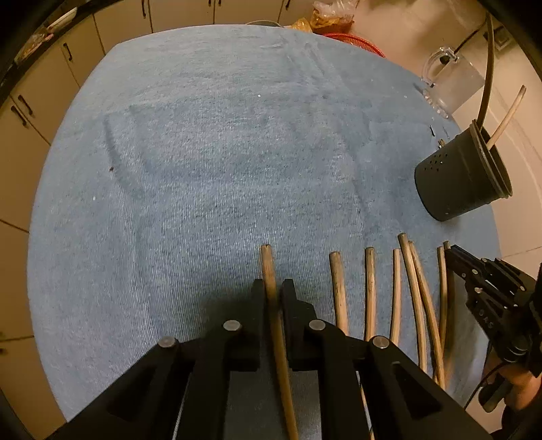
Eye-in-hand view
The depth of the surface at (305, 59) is 7.9 inches.
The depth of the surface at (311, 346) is 2.7 inches.
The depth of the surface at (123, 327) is 4.0 inches.
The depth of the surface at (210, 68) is 6.5 inches.
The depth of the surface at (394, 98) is 8.7 inches.
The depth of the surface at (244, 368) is 2.6 inches.
